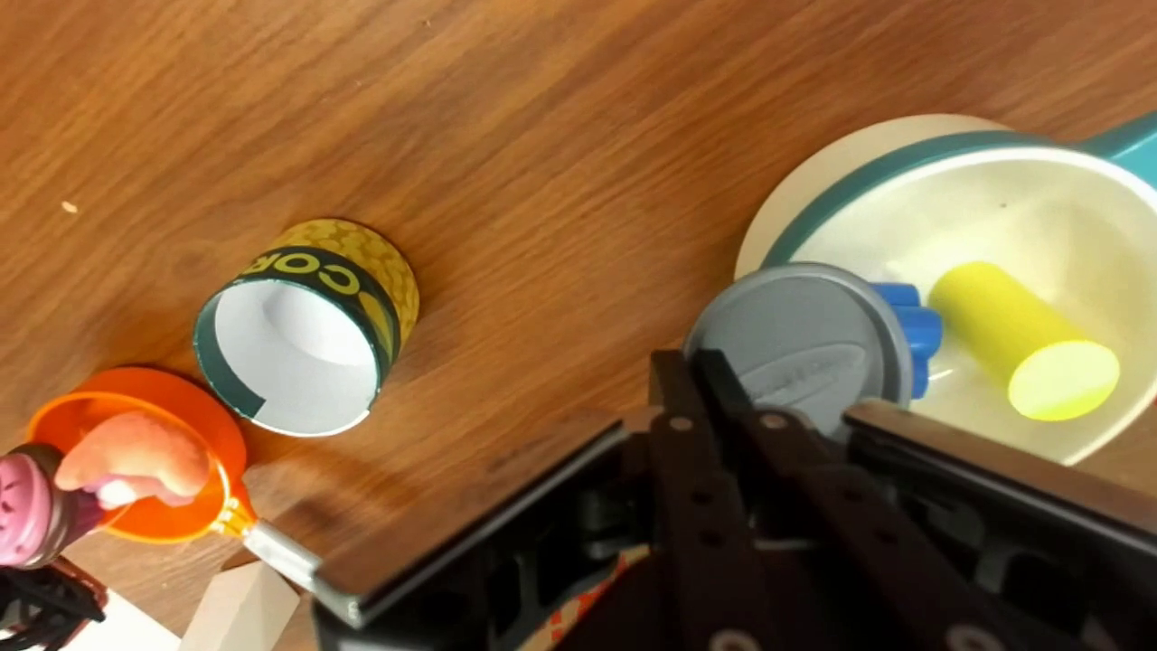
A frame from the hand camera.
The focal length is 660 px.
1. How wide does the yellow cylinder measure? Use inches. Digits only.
1.2
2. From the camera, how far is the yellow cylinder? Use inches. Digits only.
8.5
